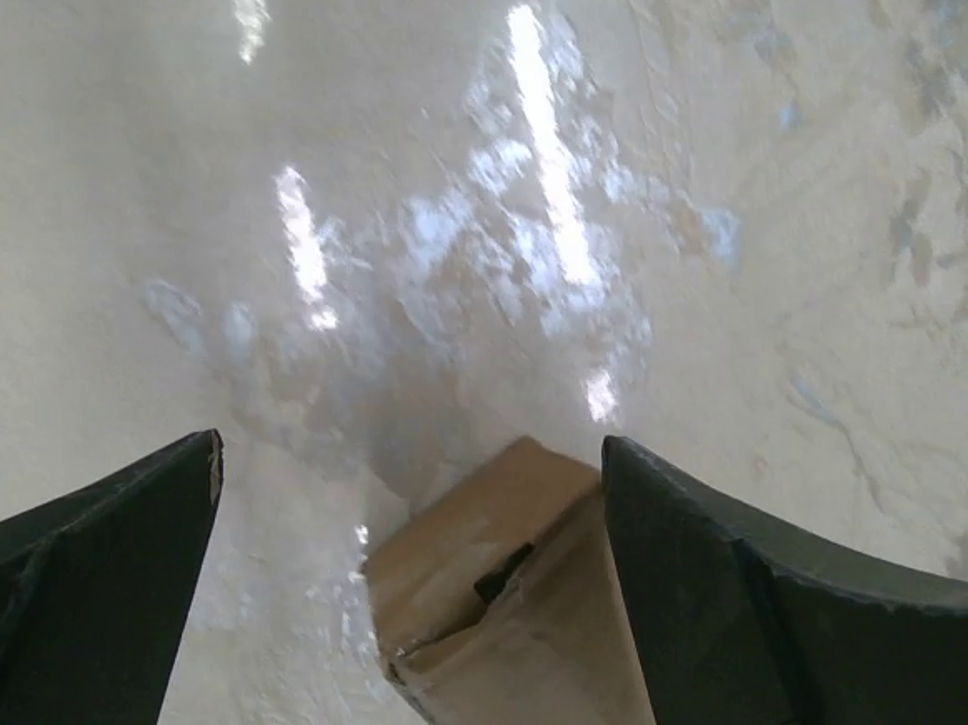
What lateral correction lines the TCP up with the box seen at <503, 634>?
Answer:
right 0.8 in
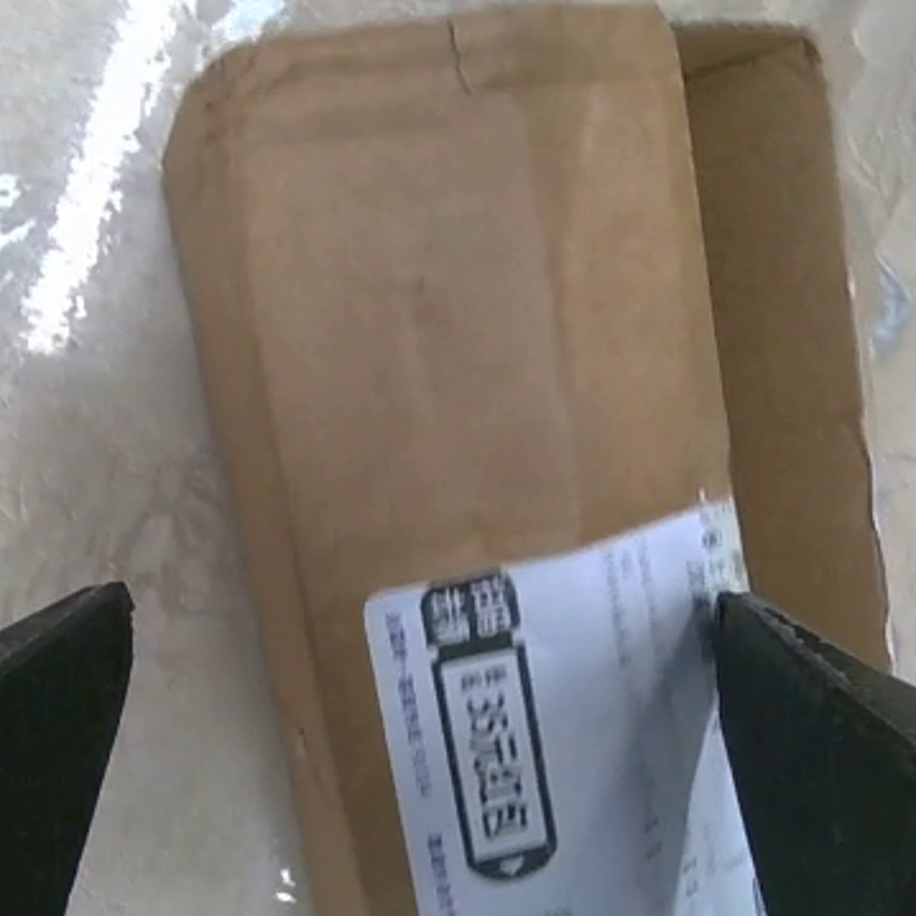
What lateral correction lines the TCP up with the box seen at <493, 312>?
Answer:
right 0.4 in
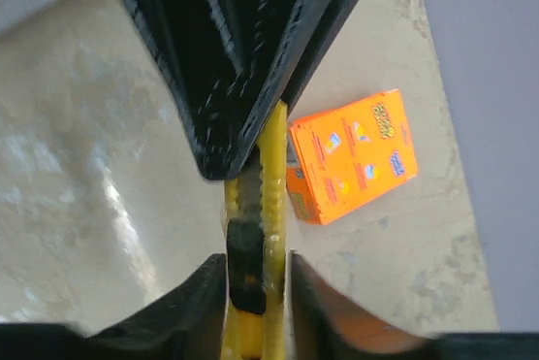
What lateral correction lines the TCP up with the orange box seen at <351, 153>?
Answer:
right 3.8 in
